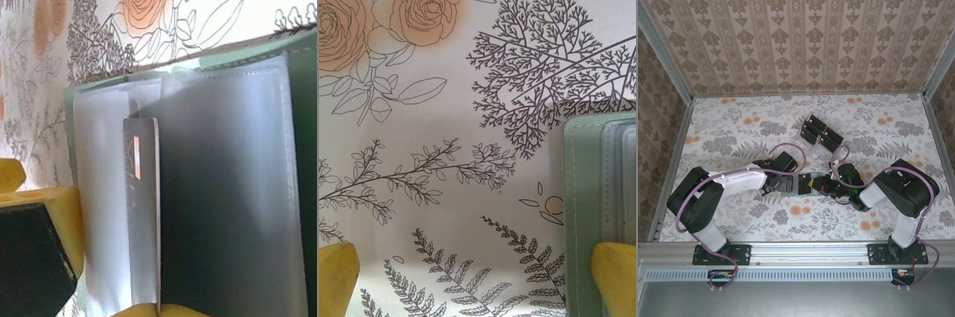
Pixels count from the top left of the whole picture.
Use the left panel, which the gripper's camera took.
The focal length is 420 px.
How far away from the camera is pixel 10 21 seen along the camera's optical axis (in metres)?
0.365

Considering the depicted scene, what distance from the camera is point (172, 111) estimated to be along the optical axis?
4.49 inches

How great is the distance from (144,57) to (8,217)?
7.1cm

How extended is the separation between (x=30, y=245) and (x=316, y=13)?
0.378 ft

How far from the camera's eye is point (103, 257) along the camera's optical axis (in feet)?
0.515

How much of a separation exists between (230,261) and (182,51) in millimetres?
62

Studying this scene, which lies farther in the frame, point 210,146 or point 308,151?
point 210,146

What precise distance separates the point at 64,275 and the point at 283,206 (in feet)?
0.332

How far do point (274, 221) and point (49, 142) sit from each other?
19.7cm

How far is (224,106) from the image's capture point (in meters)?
0.094

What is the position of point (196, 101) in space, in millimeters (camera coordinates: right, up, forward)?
(9, 14, 104)

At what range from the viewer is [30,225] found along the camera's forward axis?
0.477 feet

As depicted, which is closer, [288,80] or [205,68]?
[288,80]

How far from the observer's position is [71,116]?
0.695 ft

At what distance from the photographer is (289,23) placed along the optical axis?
8.6cm

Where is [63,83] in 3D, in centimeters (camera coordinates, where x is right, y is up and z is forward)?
(-5.2, 4.1, 22.9)

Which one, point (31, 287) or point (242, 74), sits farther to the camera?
point (31, 287)

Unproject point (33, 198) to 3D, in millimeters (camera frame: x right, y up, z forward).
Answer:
(-47, -15, 157)

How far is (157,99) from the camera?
0.121m

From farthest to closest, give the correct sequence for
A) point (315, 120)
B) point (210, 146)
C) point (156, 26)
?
point (156, 26), point (210, 146), point (315, 120)

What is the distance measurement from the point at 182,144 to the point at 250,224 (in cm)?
3.1

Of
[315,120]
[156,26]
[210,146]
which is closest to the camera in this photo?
[315,120]

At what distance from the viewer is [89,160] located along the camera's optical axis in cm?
16.6
